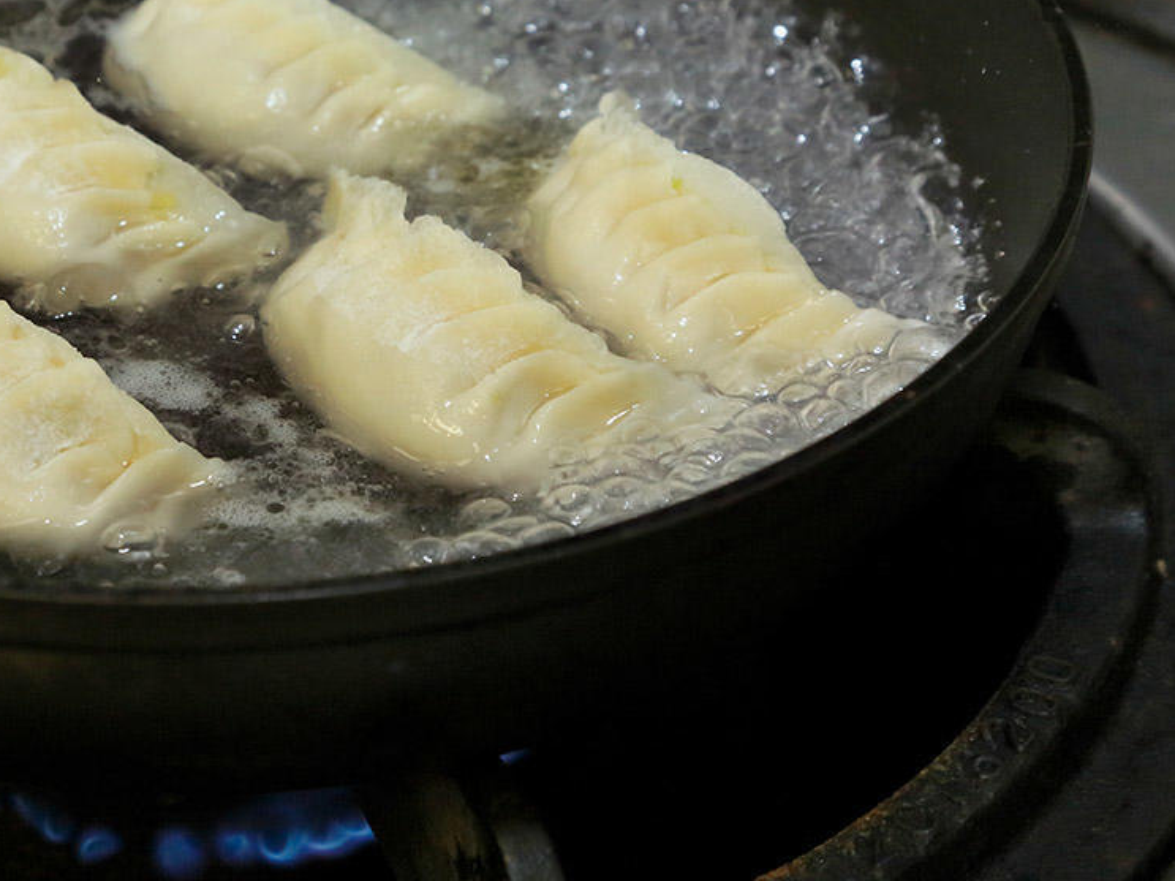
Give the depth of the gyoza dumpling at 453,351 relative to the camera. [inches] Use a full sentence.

The gyoza dumpling at 453,351 is at a depth of 18.9 inches.

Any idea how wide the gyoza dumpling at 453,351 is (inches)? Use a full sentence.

The estimated width of the gyoza dumpling at 453,351 is 1.6 inches.

